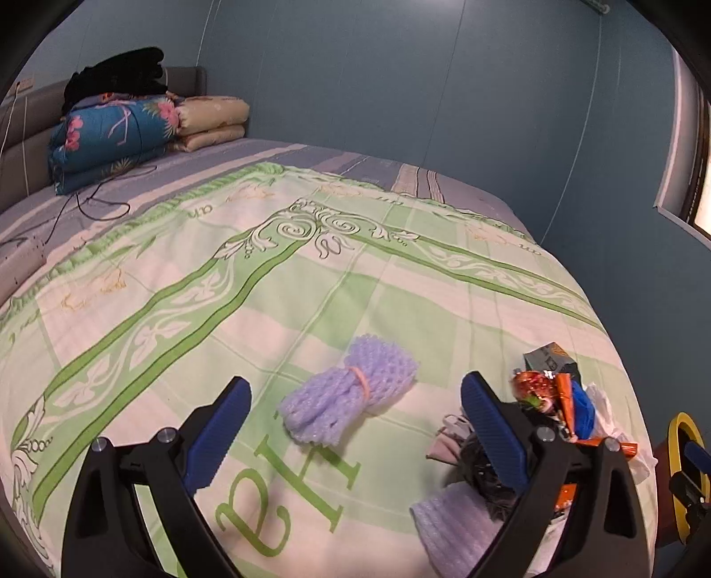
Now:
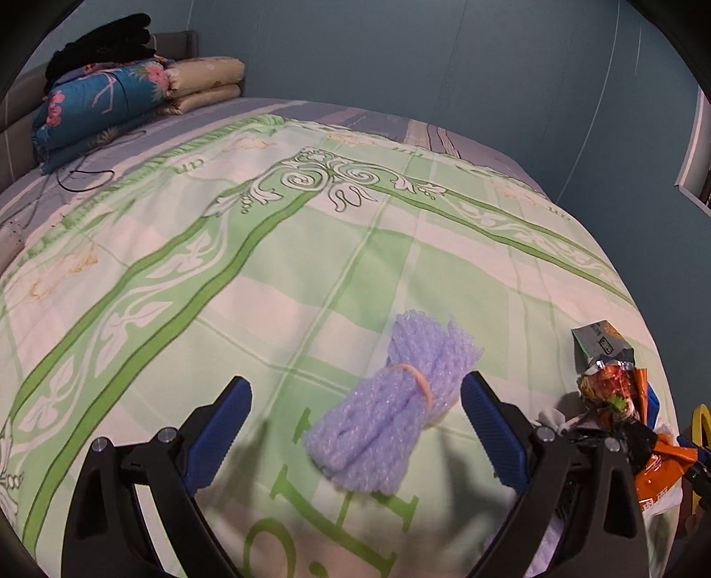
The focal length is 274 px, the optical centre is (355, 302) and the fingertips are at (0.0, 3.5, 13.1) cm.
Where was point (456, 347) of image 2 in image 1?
[394, 359]
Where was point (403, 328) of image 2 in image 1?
[357, 345]
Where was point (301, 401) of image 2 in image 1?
[282, 392]
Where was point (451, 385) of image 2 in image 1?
[386, 384]
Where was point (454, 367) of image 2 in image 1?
[390, 371]
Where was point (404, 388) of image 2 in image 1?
[347, 380]
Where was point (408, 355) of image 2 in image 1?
[356, 362]
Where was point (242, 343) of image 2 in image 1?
[242, 354]
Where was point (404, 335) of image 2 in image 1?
[356, 350]
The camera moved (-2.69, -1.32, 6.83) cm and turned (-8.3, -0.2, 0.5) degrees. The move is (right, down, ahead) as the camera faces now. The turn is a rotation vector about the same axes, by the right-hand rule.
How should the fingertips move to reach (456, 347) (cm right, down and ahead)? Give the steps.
Same point in image 1: (394, 359)
Lens distortion: too large to triangulate
Depth: about 15.2 cm
Right of the camera: about 6.0 cm
Down from the camera: about 2.7 cm
From the fingertips = (right, down, depth) - fingertips = (6.0, 2.7, 15.2) - (0.0, 3.5, 13.1) = (6.0, -0.8, 2.1) cm
Between the fingers? no
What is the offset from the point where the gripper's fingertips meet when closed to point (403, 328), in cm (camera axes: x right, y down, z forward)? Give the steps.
Same point in image 1: (357, 345)
Lens distortion: small
With the camera's turn undone = (357, 345) rotated by (8.3, 0.2, -0.5) degrees = (358, 305)
Disparity in x = 358 - 403 = -45 px
Pixels from centre = 358 - 355 = 3 px
Depth = (focal length * move right - pixels from centre * move ahead) / disparity = (274 * (-2.69) - 3 * 6.83) / (-45) = (-737.06 - 20.49) / (-45) = -757.55 / (-45) = 16.8 cm
Right of the camera = (x - centre x) * depth / focal length = (403 - 355) * 16.8 / 274 = 2.9 cm
Down from the camera = (y - centre y) * depth / focal length = (328 - 302) * 16.8 / 274 = 1.6 cm
From the fingertips = (right, down, depth) - fingertips = (2.9, 1.6, 16.8) - (0.0, 3.5, 13.1) = (2.9, -1.9, 3.7) cm
Between the fingers? no
